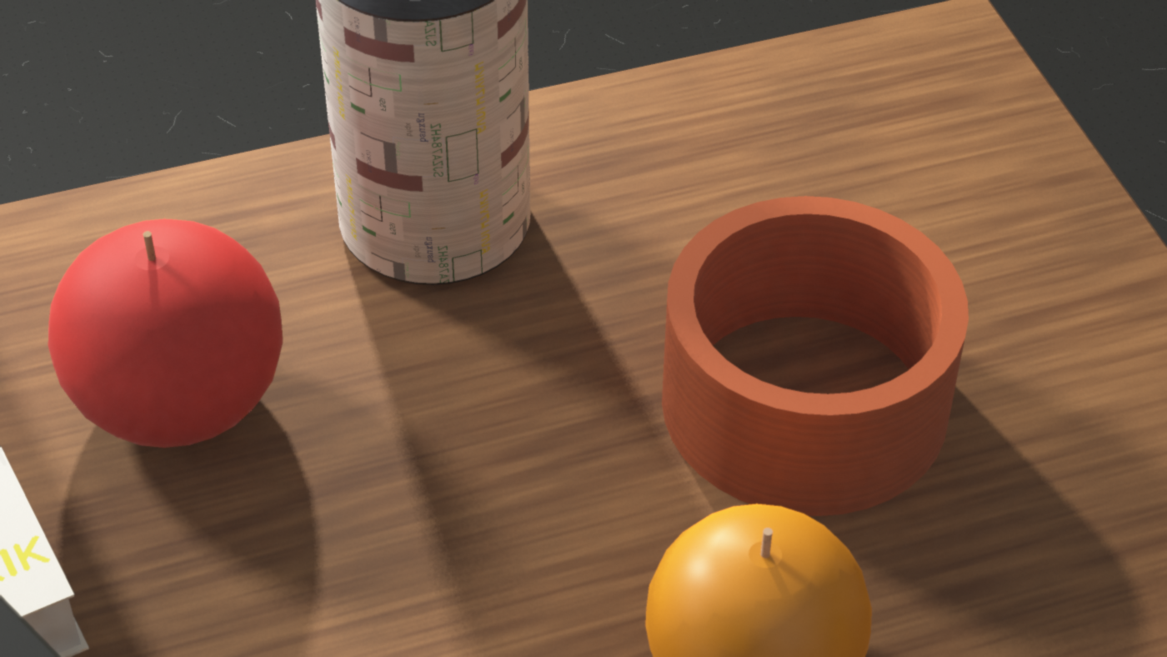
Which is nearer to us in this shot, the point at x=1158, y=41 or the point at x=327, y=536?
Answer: the point at x=327, y=536
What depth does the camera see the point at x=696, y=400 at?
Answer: 66.7 centimeters
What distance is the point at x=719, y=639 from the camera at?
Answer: 58.8 centimeters
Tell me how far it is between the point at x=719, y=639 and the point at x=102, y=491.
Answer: 21.1 centimeters
